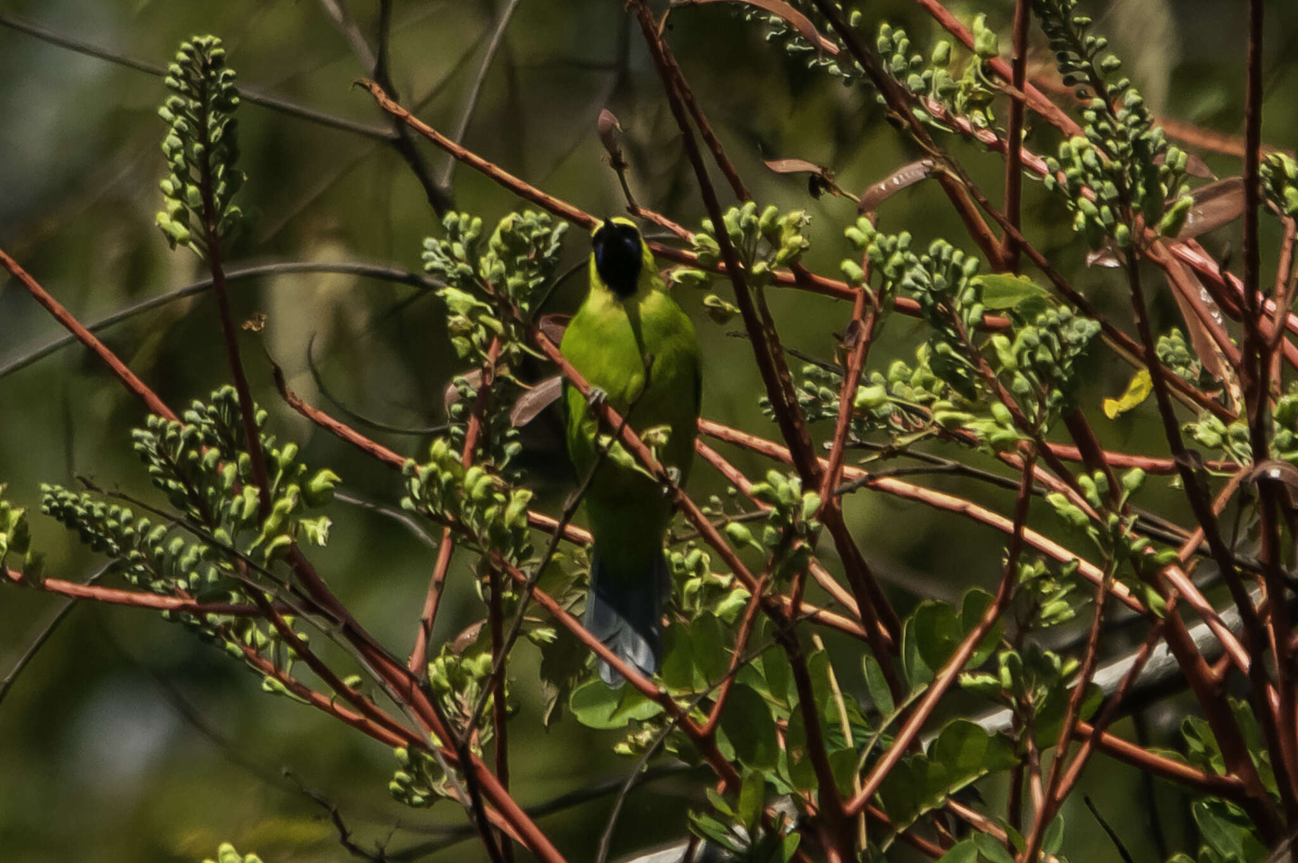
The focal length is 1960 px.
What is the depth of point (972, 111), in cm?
89.9
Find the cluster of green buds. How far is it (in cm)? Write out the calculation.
Pixel: (201, 148)
Endpoints: (199, 255), (201, 37)
Size in pixels = √((201 − 199)² + (255 − 37)²) = 218 px
True size ≈ 8.5 cm
Depth = focal length × true size ÷ size in pixels = 1960 × 8.5 ÷ 218 = 76.4 cm
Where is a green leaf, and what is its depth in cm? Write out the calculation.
Pixel: (970, 753)
Endpoints: (928, 750), (1016, 757)
Size in pixels = √((1016 − 928)² + (757 − 750)²) = 88 px
True size ≈ 3.4 cm
Depth = focal length × true size ÷ size in pixels = 1960 × 3.4 ÷ 88 = 75.7 cm
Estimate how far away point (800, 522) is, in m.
0.726
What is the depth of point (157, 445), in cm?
74.9
